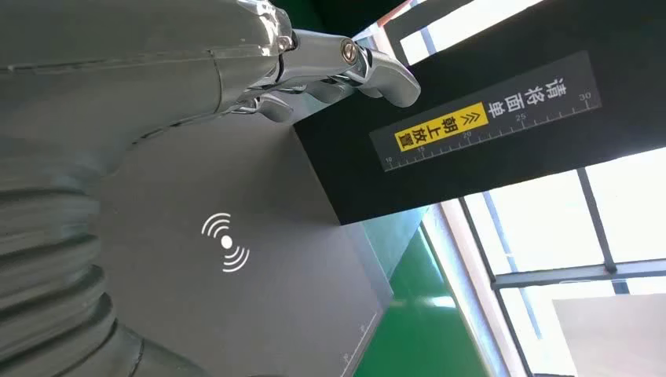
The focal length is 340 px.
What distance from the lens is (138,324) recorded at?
0.218 m
